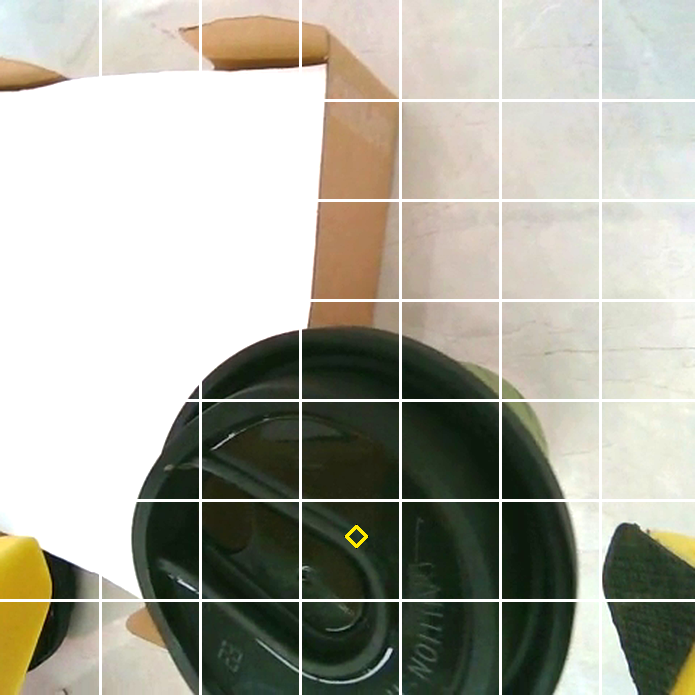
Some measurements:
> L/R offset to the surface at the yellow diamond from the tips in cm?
right by 0.4
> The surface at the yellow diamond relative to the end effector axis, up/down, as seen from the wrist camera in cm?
up by 0.4
